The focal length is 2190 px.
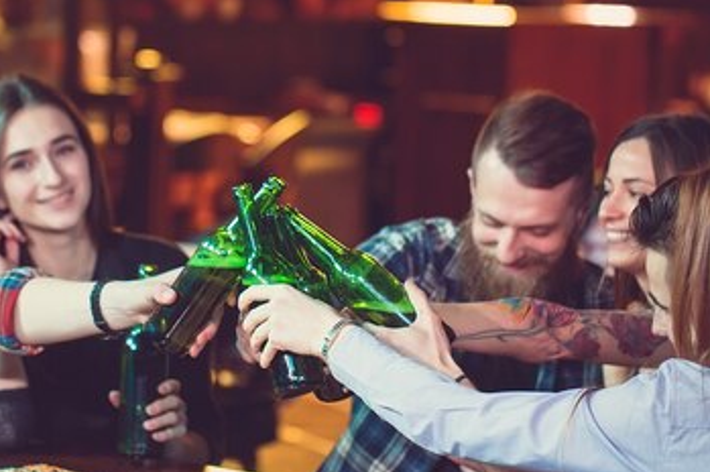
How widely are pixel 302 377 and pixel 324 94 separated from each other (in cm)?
755

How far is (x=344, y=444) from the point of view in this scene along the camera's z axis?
10.8ft

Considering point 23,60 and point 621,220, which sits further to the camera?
point 23,60

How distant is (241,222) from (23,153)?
82 cm

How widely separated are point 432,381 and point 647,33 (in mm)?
5795

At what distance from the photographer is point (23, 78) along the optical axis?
3.60 metres

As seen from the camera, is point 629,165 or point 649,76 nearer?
point 629,165

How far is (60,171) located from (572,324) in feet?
2.99

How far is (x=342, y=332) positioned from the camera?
8.70 feet

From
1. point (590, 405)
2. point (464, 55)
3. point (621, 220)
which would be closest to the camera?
point (590, 405)

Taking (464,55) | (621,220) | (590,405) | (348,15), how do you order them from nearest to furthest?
(590,405), (621,220), (464,55), (348,15)

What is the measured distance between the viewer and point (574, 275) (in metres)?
3.42

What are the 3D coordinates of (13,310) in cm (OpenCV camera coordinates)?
(-50, 11, 320)

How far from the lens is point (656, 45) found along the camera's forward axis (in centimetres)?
819

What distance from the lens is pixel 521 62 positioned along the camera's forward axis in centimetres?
820

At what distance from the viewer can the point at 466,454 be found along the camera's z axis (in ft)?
8.25

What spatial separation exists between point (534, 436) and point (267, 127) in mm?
7090

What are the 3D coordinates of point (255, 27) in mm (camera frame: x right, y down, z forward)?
(-478, -1000, 10492)

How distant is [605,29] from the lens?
8.20 meters

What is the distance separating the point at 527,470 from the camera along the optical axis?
261 cm

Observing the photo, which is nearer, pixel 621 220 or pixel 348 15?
pixel 621 220

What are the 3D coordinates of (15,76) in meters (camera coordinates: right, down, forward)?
(-0.57, -0.27, 3.63)

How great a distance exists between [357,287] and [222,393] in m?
1.86
